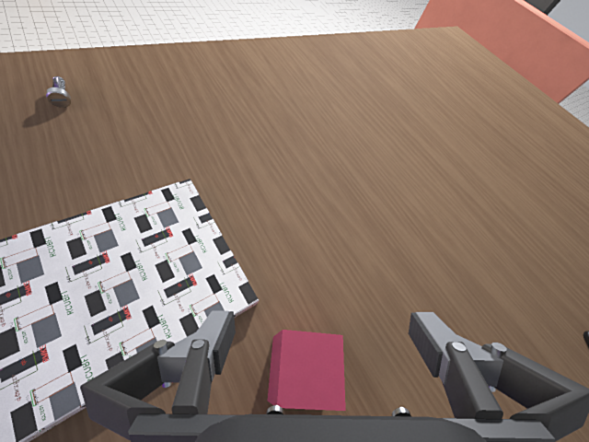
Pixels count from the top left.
In camera coordinates, the bolt at pixel column 58, row 93 has a depth of 31cm.
Along the tool axis, the book at pixel column 105, row 297 sits beyond the tool tip by 8cm.
Projected onto the approach axis, the distance from the fingertips to the block at pixel column 307, row 371 comes to 5cm.
For the jaws to reach the spot at pixel column 76, row 143, they need to travel 28cm left, 9cm up and 21cm forward.
To be level with the spot at pixel column 512, row 287, the gripper must still advance 20cm.
Aligning the TCP with the book at pixel column 105, row 297 requires a shift to the left.
To reach the bolt at pixel column 58, row 93, the hand has to go left.
